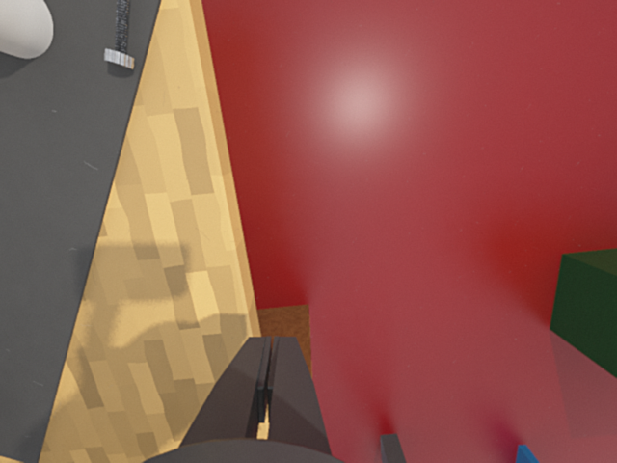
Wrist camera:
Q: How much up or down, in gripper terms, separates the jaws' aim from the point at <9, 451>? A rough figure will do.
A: Nudge it 143 millimeters down.
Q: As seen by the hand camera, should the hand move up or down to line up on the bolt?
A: It has to go up to point at the bolt.
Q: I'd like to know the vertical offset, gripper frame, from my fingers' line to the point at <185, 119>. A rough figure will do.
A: 98 millimeters up.
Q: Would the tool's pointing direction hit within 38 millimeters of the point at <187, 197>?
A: No.
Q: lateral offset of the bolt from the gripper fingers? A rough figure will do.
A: Approximately 73 millimeters left.
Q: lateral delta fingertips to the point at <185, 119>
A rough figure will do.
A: Looks like 51 millimeters left.
